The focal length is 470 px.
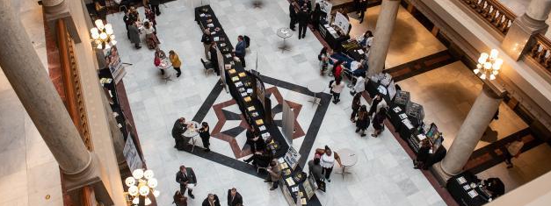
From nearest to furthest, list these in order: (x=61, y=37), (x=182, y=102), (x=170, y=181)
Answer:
1. (x=61, y=37)
2. (x=170, y=181)
3. (x=182, y=102)

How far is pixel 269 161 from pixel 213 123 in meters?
2.30

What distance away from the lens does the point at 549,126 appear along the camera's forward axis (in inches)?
331

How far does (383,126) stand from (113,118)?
6.70m

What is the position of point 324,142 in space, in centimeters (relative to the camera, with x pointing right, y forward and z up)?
(128, 1210, -103)

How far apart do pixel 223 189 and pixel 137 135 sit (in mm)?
2882

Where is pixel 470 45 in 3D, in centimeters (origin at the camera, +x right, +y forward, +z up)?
(404, 969, 120)

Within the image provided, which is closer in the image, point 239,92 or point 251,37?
point 239,92

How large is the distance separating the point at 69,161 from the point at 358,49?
10.2 meters

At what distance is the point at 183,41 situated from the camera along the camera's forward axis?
15.0 m

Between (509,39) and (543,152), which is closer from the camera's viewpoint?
(509,39)

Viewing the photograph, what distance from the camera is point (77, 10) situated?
9.93 m

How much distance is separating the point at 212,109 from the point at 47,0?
5881 mm

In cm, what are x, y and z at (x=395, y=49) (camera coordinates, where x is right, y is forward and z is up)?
(383, 1495, 172)

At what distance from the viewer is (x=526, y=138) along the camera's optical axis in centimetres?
1244

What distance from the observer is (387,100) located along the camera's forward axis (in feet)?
41.4

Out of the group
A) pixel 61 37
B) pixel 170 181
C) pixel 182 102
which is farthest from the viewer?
pixel 182 102

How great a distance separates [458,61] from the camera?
47.9 ft

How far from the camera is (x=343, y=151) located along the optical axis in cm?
1122

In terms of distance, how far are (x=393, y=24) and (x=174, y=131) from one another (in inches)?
249

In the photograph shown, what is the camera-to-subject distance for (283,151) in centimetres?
1142

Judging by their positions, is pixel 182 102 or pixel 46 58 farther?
pixel 182 102

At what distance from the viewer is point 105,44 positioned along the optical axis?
1098 centimetres
